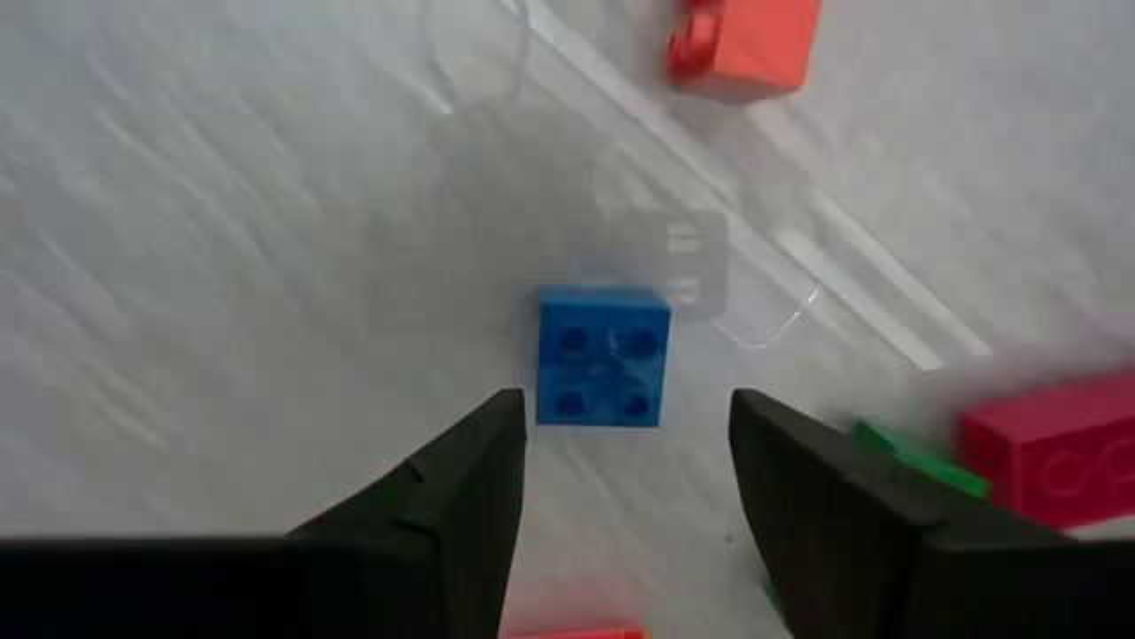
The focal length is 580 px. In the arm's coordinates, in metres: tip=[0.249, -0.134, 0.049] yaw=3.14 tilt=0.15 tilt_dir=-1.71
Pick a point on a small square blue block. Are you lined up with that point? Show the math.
Small square blue block: at (603, 357)
Going straight down, the gripper lands at: (606, 361)
Gap right in the image ≈ 0.000 m
Gap up in the image ≈ 0.001 m
Image right, in the arm's axes = (cos(yaw), sin(yaw)) = (cos(3.14), sin(3.14)) = (-1.000, 0.002)
Image up, in the arm's axes = (-sin(yaw), cos(yaw)) = (-0.002, -1.000)
Move = gap right * image right + gap up * image up = 0.000 * (-1.000, 0.002) + 0.001 * (-0.002, -1.000) = (0.000, -0.001) m
Target = tip + move = (0.249, -0.134) + (0.000, -0.001) = (0.249, -0.135) m
Distance to move = sqrt(0.000^2 + (-0.001)^2) = 0.001 m
Lined up (within 0.02 m)? 0.001 < 0.02, so yes
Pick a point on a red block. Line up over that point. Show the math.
Red block: at (1064, 465)
Going straight down, the gripper lands at: (606, 361)
Gap right in the image ≈ 0.125 m
Gap up in the image ≈ -0.030 m
Image right, in the arm's axes = (cos(yaw), sin(yaw)) = (cos(3.14), sin(3.14)) = (-1.000, 0.002)
Image up, in the arm's axes = (-sin(yaw), cos(yaw)) = (-0.002, -1.000)
Move = gap right * image right + gap up * image up = 0.125 * (-1.000, 0.002) + (-0.030) * (-0.002, -1.000) = (-0.125, 0.030) m
Target = tip + move = (0.249, -0.134) + (-0.125, 0.030) = (0.124, -0.104) m
Distance to move = sqrt((-0.125)^2 + 0.030^2) = 0.129 m
Lined up to begin with (within 0.02 m)? 0.129 >= 0.02, so no
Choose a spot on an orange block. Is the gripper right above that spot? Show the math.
Orange block: at (747, 39)
Going straight down, the gripper lands at: (606, 361)
Gap right in the image ≈ 0.027 m
Gap up in the image ≈ 0.073 m
Image right, in the arm's axes = (cos(yaw), sin(yaw)) = (cos(3.14), sin(3.14)) = (-1.000, 0.002)
Image up, in the arm's axes = (-sin(yaw), cos(yaw)) = (-0.002, -1.000)
Move = gap right * image right + gap up * image up = 0.027 * (-1.000, 0.002) + 0.073 * (-0.002, -1.000) = (-0.027, -0.073) m
Target = tip + move = (0.249, -0.134) + (-0.027, -0.073) = (0.222, -0.207) m
Distance to move = sqrt((-0.027)^2 + (-0.073)^2) = 0.078 m
Lined up (within 0.02 m)? 0.078 >= 0.02, so no
